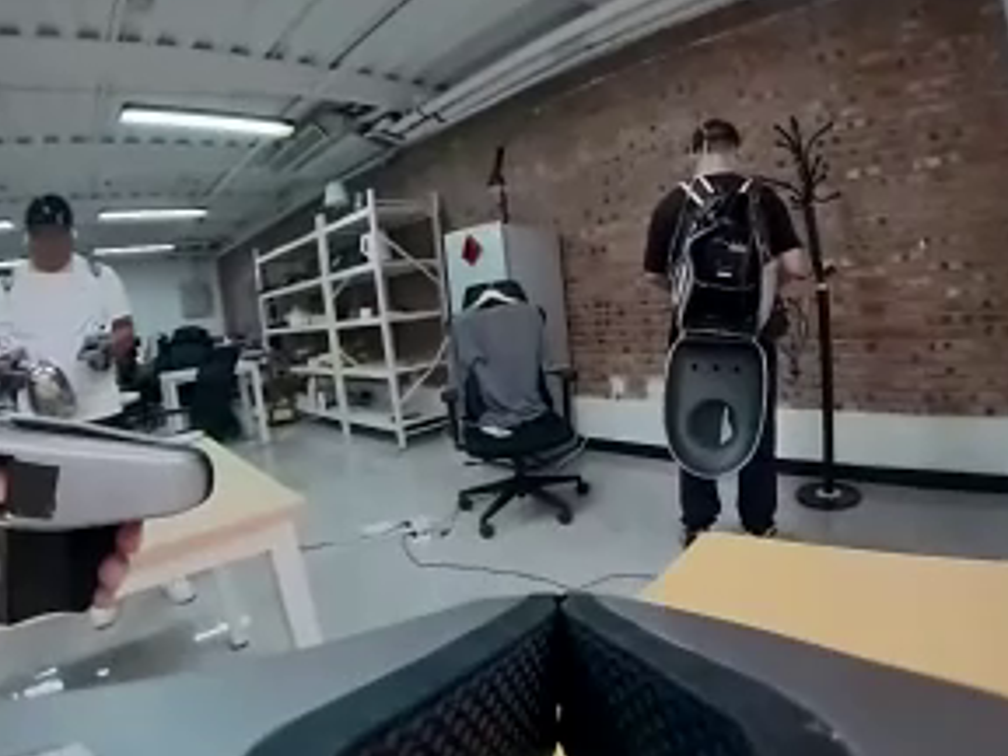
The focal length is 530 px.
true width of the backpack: 0.30 m
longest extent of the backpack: 0.48 m
